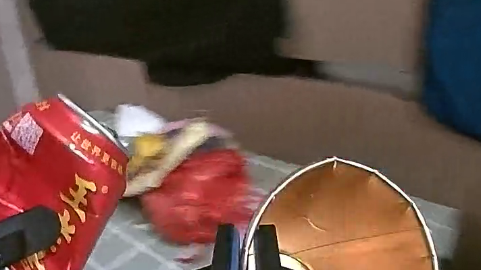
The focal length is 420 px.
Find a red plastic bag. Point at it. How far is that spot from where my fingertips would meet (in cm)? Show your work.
Where the fingertips would meet: at (249, 241), depth ~ 12.9 cm
Red plastic bag: at (208, 192), depth ~ 38.9 cm
Ahead = object depth - fingertip depth = 38.9 - 12.9 = 26.0 cm
Right of the fingertips ~ -3.6 cm
Down from the fingertips ~ 2.6 cm
Total distance = sqrt(ahead**2 + right**2 + down**2) = sqrt(26.0**2 + (-3.6)**2 + 2.6**2) = 26.4 cm
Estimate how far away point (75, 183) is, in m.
0.17
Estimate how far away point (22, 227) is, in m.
0.15
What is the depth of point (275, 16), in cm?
44.3
